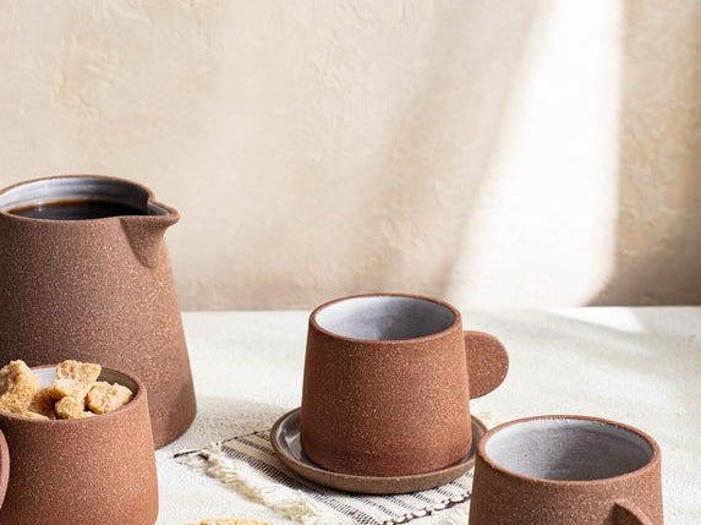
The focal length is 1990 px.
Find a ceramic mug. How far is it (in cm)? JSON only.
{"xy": [393, 384], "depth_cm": 129.7}
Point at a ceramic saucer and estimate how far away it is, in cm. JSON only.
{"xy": [361, 484], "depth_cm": 131.3}
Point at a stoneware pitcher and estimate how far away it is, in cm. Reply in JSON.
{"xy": [77, 288], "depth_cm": 136.8}
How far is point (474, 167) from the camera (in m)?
1.798
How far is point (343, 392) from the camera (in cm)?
130.8
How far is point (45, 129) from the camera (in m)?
1.762
